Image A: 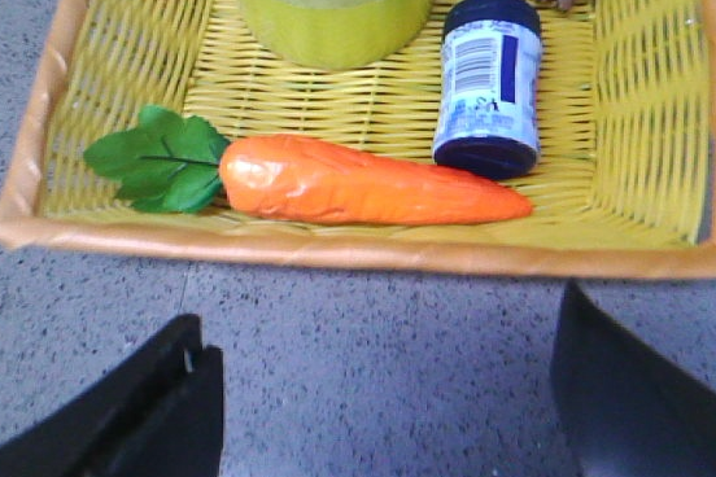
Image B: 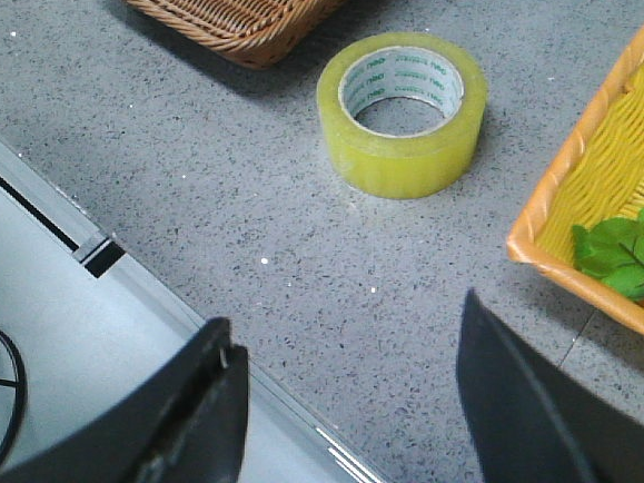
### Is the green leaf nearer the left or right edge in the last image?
Right.

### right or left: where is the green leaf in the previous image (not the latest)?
Left.

